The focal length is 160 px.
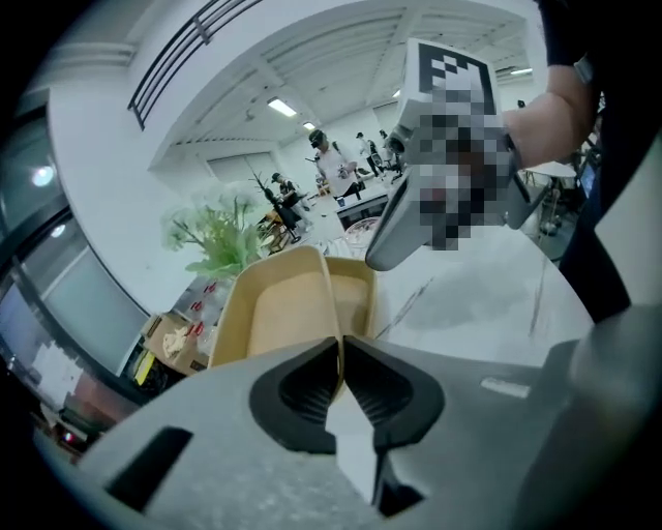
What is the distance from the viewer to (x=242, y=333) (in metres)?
0.148

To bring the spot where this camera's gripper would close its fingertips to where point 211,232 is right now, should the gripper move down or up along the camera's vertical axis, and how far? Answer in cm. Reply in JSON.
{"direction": "up", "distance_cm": 9.3}

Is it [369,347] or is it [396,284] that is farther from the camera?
[396,284]

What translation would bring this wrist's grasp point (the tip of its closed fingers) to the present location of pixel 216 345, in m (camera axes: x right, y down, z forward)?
(-0.135, 0.036, 0.021)

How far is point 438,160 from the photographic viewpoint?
0.082m

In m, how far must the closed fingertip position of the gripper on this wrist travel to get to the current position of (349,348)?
0.013

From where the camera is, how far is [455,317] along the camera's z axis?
180 millimetres

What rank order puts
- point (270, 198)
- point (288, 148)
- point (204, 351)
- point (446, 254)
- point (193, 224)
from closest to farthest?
point (193, 224)
point (446, 254)
point (204, 351)
point (270, 198)
point (288, 148)

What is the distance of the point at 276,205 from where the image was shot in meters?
3.163

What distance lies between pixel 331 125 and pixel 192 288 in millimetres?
5312

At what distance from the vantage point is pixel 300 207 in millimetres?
3372

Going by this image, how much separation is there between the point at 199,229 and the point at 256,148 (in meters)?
5.035

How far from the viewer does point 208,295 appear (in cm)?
150.3

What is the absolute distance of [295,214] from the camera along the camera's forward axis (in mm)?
3431

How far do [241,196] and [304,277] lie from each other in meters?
0.147

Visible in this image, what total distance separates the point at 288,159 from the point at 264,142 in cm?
92.0

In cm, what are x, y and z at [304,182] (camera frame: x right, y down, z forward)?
(-99.3, -250.8, 460.6)

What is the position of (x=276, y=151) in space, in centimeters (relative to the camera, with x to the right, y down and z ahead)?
(-190.2, -353.7, 424.3)

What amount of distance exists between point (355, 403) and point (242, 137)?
486.5 cm

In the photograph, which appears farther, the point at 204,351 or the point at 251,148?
the point at 251,148

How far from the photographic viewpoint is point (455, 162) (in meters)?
0.075

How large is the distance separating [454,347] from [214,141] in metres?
4.425

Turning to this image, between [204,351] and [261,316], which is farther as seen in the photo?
[204,351]

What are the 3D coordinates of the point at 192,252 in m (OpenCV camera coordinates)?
(-1.987, -0.133, 1.727)

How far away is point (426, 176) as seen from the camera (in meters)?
0.090

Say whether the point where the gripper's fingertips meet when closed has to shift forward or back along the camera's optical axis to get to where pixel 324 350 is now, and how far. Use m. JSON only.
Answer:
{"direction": "back", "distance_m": 0.021}

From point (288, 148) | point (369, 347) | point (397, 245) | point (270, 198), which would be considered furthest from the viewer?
point (288, 148)
